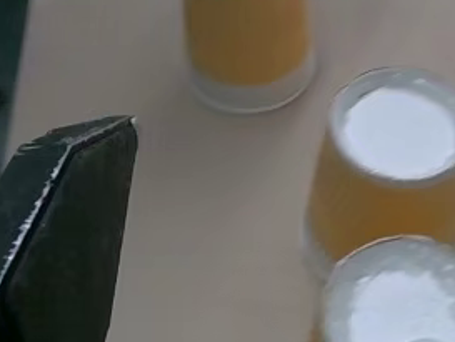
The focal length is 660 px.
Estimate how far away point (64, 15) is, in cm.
38.6
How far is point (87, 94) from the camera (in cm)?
34.8
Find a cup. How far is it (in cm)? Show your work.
Location: (252, 57)
Opposite edges: (186, 17), (305, 2)
Apparent size = sqrt((305 - 186)^2 + (17 - 2)^2) = 120 px
Physical size ≈ 5.7 cm
Distance = focal length * physical size / apparent size = 660 * 5.7 / 120 = 31.4 cm
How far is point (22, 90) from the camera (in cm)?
34.8
